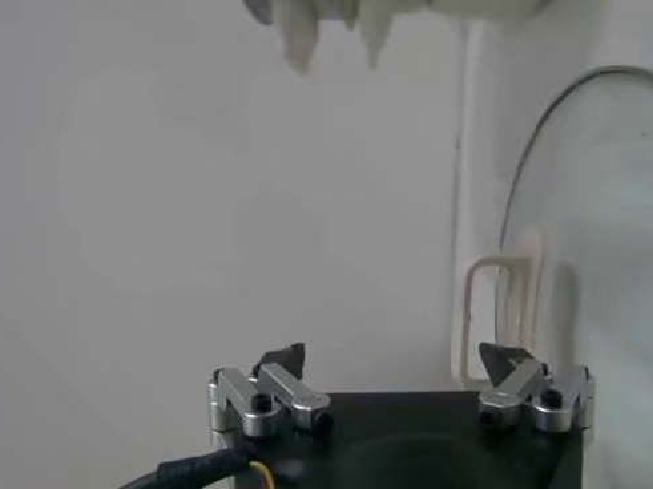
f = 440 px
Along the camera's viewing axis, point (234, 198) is sixty-seven centimetres out.
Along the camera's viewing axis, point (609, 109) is twenty-two centimetres out.
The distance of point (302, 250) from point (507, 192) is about thirty-five centimetres.
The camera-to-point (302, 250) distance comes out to sixty-seven centimetres.
